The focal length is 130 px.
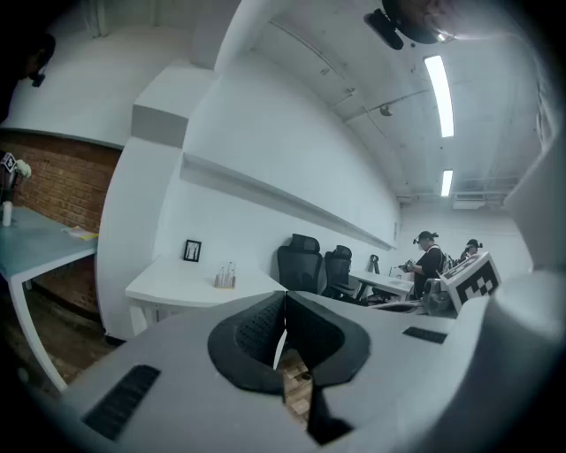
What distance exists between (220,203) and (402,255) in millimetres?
5362

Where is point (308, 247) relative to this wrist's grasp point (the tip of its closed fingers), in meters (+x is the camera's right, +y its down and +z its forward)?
(0.246, 0.172, 1.257)

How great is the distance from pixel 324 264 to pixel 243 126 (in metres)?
1.666

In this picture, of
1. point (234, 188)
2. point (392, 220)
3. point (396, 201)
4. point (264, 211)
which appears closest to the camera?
point (234, 188)

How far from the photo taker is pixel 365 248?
2505mm

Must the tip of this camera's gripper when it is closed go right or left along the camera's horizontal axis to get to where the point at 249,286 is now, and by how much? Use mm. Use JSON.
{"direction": "left", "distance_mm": 210}

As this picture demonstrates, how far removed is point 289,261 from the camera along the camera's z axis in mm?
1272

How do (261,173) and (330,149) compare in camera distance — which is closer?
(261,173)

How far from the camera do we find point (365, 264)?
253.5cm

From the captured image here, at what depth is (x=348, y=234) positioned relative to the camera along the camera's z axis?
2065mm

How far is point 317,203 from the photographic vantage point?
1395 mm

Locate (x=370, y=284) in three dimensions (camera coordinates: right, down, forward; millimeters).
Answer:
(1154, 780, 1503)

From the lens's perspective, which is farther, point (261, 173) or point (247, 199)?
point (247, 199)

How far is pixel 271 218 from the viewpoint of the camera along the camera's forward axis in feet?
4.171

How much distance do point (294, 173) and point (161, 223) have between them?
1.127 m

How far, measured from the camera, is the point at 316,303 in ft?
0.273

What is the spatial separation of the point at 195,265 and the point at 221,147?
862 millimetres

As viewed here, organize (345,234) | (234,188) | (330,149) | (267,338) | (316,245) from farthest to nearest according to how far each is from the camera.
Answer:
(345,234) → (330,149) → (316,245) → (234,188) → (267,338)

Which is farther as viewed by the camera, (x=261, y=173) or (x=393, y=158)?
(x=393, y=158)

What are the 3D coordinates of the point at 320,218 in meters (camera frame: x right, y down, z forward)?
(0.471, -0.087, 1.674)

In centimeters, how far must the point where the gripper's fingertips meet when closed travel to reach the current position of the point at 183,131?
100.5

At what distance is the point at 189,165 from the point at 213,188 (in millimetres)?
260

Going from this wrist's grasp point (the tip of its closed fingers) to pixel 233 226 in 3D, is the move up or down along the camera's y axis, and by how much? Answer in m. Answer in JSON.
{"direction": "up", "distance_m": 0.051}

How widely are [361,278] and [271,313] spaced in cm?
203.2

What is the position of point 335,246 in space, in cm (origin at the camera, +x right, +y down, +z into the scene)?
(75.7, 30.4, 186.9)

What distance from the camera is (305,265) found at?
1338 millimetres

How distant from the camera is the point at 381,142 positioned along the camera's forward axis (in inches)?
75.70
